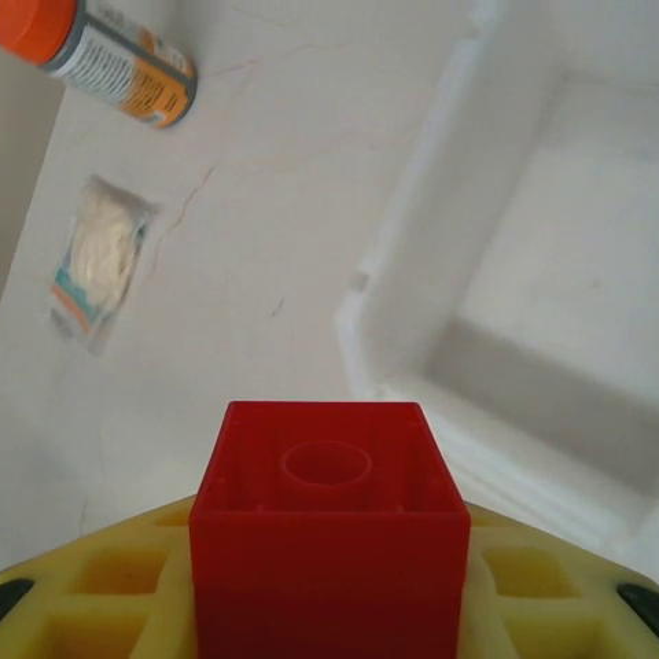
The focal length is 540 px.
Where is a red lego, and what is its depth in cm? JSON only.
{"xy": [332, 525], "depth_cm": 5.4}
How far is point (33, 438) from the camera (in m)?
0.430
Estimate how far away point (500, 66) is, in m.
0.199
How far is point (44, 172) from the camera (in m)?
0.459
